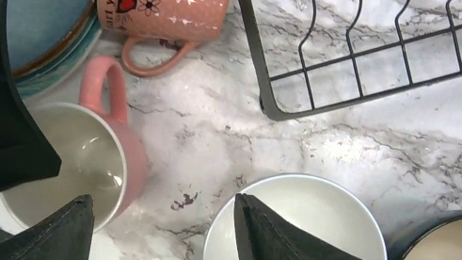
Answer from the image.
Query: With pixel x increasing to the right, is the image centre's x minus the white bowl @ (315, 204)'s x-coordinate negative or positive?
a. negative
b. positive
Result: a. negative
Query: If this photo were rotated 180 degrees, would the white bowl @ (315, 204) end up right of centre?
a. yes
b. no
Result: b. no
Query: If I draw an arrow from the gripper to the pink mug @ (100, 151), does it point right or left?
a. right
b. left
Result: b. left
